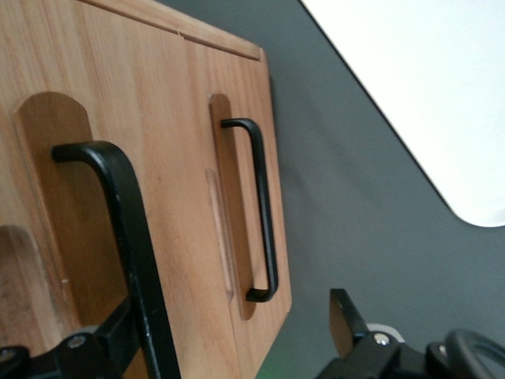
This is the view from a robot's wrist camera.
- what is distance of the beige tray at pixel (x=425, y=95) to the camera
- The beige tray at pixel (x=425, y=95) sits about 11.8 in away.
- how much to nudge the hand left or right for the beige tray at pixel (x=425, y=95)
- Probably 7.0 in right.
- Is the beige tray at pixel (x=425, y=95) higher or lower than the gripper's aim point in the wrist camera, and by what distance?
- I'd say 5.0 in up.
